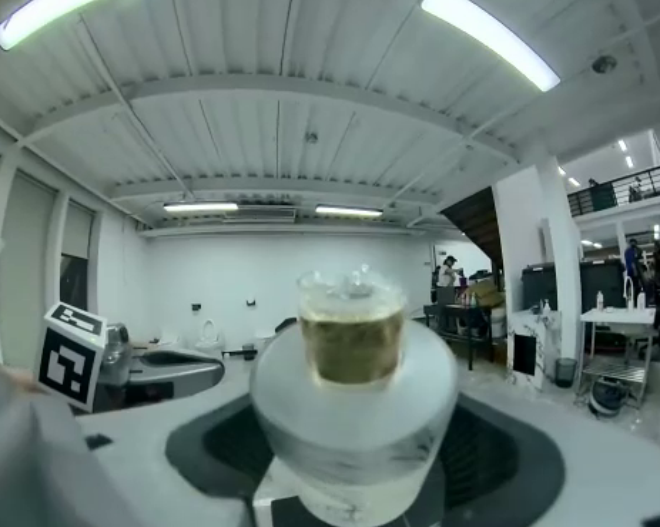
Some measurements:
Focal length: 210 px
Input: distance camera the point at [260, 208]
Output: Approx. 3.6 m
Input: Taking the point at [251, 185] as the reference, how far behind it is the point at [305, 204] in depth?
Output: Approx. 1.0 m
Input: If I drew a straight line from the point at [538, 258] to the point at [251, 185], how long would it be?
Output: Approx. 4.6 m
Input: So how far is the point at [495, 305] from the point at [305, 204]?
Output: Approx. 3.7 m
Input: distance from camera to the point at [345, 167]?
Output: Approx. 2.9 m
